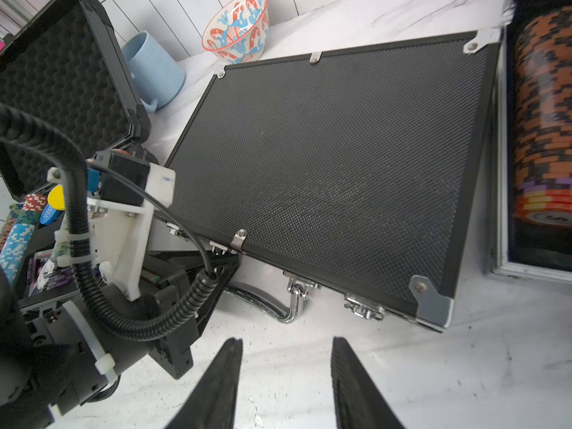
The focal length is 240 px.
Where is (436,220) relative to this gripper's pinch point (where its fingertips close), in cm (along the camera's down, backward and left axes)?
(-4.7, -4.0, -8.4)

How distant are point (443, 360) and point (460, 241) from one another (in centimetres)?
9.1

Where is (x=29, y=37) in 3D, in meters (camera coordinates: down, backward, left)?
(-0.264, -0.383, 0.408)

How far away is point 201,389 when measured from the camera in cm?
6.8

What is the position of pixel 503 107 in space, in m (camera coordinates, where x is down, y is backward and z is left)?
(-0.076, -0.181, -0.166)

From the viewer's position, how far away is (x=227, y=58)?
38.8cm

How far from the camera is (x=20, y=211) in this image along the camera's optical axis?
0.40 metres

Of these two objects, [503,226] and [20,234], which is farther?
[20,234]

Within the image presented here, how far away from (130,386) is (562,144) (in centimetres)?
42.2

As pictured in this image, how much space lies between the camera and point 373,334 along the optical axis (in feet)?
0.62

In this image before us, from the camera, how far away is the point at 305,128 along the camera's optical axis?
0.21 m

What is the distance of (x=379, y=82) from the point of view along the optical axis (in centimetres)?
19.0

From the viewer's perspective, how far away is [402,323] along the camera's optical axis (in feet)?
0.61

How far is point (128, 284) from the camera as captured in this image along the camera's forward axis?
0.552 ft

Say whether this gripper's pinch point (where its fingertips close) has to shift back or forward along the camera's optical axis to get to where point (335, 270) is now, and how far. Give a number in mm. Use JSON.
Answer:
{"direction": "forward", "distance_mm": 56}

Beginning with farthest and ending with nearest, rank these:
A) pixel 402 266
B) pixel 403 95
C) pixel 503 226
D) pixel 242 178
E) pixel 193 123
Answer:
pixel 193 123
pixel 242 178
pixel 403 95
pixel 503 226
pixel 402 266

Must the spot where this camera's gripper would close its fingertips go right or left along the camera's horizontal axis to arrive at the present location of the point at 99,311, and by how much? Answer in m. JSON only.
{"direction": "left", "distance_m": 0.116}

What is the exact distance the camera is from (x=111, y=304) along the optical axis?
0.15 m

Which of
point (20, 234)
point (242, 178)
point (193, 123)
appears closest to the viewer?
point (242, 178)

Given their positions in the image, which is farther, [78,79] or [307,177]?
[78,79]

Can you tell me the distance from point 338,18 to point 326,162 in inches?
12.02

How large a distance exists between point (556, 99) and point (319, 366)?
9.61 inches

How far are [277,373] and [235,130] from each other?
21.8 cm

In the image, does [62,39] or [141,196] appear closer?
[141,196]

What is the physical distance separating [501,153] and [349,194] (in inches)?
4.49

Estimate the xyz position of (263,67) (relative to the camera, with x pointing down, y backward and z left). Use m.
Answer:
(-0.153, -0.266, 0.025)

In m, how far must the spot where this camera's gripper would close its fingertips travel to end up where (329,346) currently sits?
0.12
